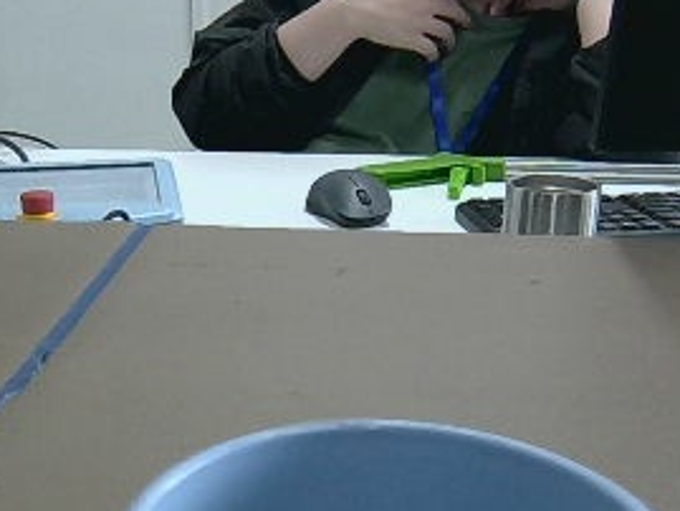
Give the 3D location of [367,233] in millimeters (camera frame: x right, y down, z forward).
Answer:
(16, -12, 699)

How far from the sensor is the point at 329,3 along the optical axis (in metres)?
1.379

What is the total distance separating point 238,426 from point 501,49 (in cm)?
101.8

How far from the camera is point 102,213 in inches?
39.68

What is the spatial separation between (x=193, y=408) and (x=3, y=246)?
0.257 m

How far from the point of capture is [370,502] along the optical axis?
0.644 ft

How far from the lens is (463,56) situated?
1394 millimetres

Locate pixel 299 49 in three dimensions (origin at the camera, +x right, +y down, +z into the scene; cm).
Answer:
(-4.8, -23.5, 138.3)

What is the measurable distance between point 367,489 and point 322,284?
41.7 centimetres

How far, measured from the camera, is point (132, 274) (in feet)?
2.039

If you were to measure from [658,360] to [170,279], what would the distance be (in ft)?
0.818

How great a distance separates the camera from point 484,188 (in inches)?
48.69

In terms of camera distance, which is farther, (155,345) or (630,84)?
(630,84)

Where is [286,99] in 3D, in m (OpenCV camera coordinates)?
(-0.063, -0.180, 1.394)

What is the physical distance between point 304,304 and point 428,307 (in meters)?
0.061

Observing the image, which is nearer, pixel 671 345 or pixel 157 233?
pixel 671 345

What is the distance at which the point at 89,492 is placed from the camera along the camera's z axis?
39.2 centimetres

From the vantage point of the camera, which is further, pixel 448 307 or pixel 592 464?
pixel 448 307

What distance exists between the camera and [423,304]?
0.586 m

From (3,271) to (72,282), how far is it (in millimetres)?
42

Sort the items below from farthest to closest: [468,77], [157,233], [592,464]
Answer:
[468,77] → [157,233] → [592,464]

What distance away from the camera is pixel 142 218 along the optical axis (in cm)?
100.1

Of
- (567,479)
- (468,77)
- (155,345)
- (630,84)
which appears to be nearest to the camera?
(567,479)
